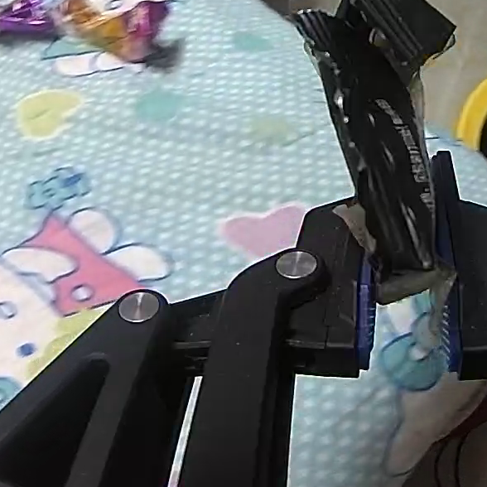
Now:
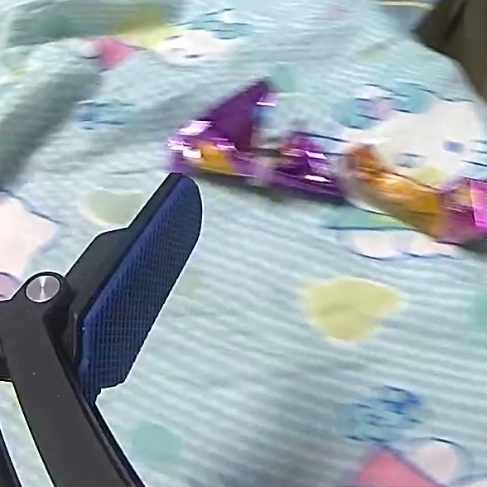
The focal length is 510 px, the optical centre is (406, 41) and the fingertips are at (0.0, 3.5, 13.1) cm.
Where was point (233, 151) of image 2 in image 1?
out of view
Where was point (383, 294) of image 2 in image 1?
[72, 100]
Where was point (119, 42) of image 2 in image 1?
out of view
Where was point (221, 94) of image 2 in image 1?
out of view
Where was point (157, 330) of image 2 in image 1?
out of view
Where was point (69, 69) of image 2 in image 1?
out of view
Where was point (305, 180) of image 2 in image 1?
[26, 24]
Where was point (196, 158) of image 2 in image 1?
out of view
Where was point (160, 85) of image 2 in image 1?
out of view
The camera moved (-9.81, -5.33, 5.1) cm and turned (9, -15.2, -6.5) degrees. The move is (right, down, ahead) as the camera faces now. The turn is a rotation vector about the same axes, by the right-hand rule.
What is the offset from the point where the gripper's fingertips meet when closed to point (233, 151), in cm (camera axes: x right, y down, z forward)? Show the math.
In image 1: out of view, so can't triangulate
Depth: about 21.2 cm
Right of the camera: about -7.6 cm
Down from the camera: about 4.9 cm
Offset = (right, down, depth) - fingertips = (-7.6, 4.9, 21.2) - (0.0, 3.5, 13.1) = (-7.6, 1.4, 8.1) cm
Would closing now pinch that exact spot? no
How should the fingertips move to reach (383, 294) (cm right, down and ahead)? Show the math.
In image 1: (72, 100)
Lens distortion: too large to triangulate
Depth: about 18.6 cm
Right of the camera: about -1.0 cm
Down from the camera: about 10.1 cm
Offset = (right, down, depth) - fingertips = (-1.0, 10.1, 18.6) - (0.0, 3.5, 13.1) = (-1.0, 6.6, 5.5) cm
Would closing now pinch that exact spot? no
